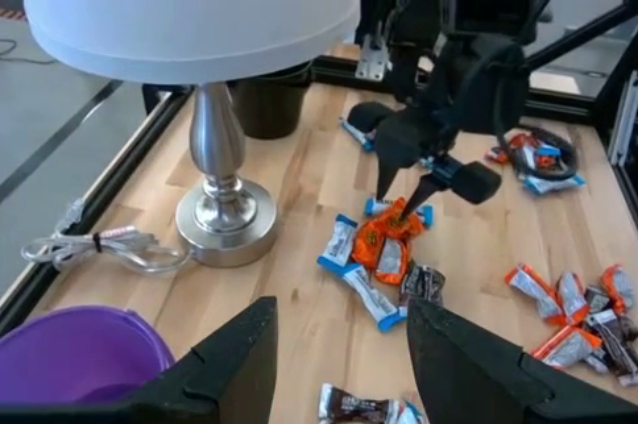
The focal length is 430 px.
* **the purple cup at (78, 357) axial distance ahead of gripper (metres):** 0.223
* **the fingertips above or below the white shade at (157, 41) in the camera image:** below
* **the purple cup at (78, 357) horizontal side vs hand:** left
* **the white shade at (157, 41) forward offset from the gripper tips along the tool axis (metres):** 0.179
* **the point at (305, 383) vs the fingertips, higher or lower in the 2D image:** lower
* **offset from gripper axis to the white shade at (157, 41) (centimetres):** left: 9.8 / up: 8.1
